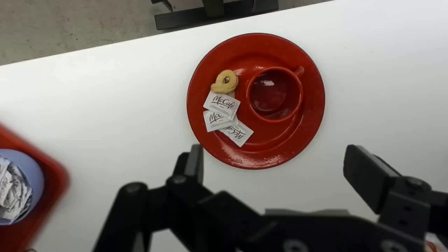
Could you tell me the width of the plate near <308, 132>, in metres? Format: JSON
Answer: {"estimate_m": 0.265}
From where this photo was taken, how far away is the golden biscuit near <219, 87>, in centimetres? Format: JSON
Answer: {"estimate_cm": 48.7}
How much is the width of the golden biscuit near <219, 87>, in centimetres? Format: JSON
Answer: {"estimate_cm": 4.2}
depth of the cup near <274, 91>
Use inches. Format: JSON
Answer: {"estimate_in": 19.5}
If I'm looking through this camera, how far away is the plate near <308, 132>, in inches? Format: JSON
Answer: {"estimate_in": 19.7}
